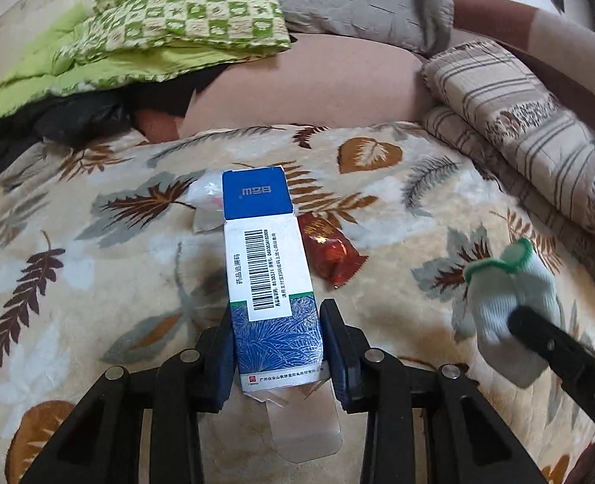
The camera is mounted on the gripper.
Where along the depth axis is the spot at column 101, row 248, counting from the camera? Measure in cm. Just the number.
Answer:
20.3
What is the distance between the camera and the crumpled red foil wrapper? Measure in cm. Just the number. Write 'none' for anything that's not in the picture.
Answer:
20.2
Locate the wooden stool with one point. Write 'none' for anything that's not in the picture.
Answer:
none
